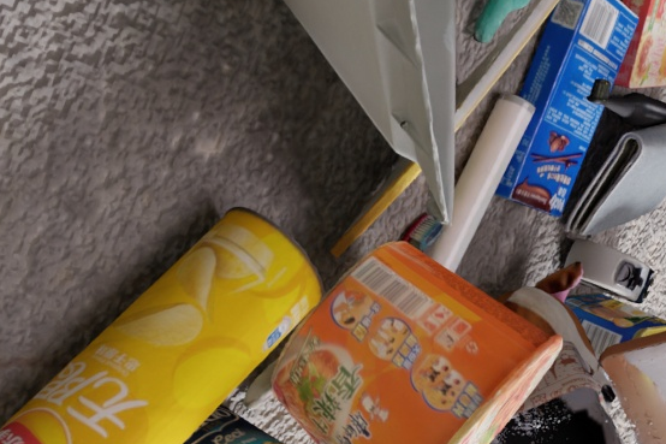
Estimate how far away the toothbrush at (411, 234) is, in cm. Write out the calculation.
Edge pixels: (246, 407), (434, 219)
True size across the line of sight: about 16.8 cm
Size in the image = sqrt((434 - 246)^2 + (407 - 219)^2) = 266 px
Focal length: about 1100 px
Distance from the camera = focal length * true size / size in the image = 1100 * 16.8 / 266 = 69.5 cm
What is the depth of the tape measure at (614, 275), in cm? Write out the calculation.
Edge pixels: (565, 256), (650, 286)
True size across the line of sight: about 7.3 cm
Size in the image = sqrt((650 - 565)^2 + (286 - 256)^2) = 90 px
Distance from the camera = focal length * true size / size in the image = 1100 * 7.3 / 90 = 89.2 cm
